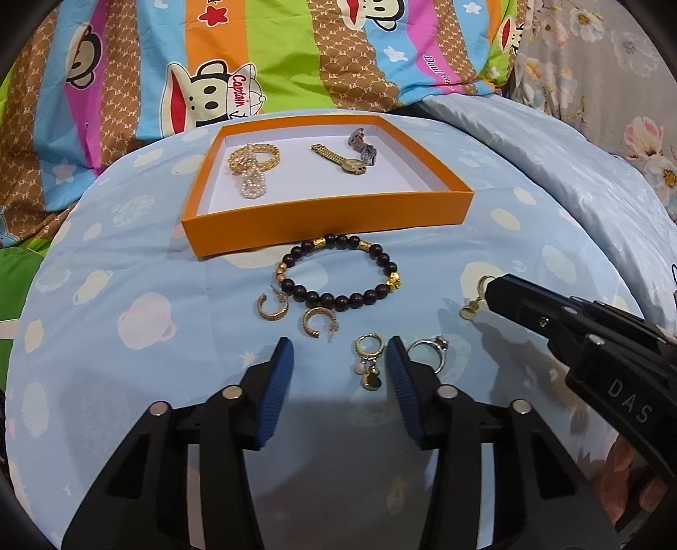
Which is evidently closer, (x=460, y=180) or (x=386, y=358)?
(x=386, y=358)

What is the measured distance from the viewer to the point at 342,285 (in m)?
0.151

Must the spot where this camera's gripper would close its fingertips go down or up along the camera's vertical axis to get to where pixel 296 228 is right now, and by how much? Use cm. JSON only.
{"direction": "up", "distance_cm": 6.4}

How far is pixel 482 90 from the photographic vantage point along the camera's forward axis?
1.938 feet

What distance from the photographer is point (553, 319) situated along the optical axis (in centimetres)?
8.1

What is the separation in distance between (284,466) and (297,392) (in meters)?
0.036

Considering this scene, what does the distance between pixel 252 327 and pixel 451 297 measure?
11.8cm

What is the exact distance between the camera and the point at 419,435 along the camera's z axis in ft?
0.216

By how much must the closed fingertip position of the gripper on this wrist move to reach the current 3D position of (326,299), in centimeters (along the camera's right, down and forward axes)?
(-0.6, -2.2, 0.8)

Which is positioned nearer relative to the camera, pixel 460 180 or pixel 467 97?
pixel 460 180

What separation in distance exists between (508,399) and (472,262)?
9.9 centimetres

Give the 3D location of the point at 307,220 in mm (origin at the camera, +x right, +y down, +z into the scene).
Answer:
(-19, -34, 159)

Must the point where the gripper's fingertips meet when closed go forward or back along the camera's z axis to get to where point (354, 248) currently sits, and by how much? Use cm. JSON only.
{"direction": "forward", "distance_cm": 4.1}

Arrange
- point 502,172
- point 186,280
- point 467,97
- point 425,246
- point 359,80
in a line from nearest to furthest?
point 186,280 → point 425,246 → point 502,172 → point 359,80 → point 467,97

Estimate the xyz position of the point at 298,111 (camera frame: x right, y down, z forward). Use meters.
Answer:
(-0.068, -0.276, 0.374)

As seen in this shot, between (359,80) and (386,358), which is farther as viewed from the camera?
(359,80)

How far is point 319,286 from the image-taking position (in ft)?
0.492

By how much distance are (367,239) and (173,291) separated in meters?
0.134

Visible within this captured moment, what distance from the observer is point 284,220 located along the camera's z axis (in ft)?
0.508

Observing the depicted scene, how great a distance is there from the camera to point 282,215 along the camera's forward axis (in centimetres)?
15.1

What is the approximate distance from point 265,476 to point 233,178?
0.791 ft

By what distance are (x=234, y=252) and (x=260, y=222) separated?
3.1cm

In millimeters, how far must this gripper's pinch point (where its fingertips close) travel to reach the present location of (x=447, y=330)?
62

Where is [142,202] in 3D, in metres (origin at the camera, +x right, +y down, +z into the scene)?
(-0.203, -0.075, 0.205)

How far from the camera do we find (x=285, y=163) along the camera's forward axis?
0.248 metres

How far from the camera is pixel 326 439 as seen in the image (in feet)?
0.320

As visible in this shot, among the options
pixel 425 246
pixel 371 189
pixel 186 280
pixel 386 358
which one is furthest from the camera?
pixel 371 189
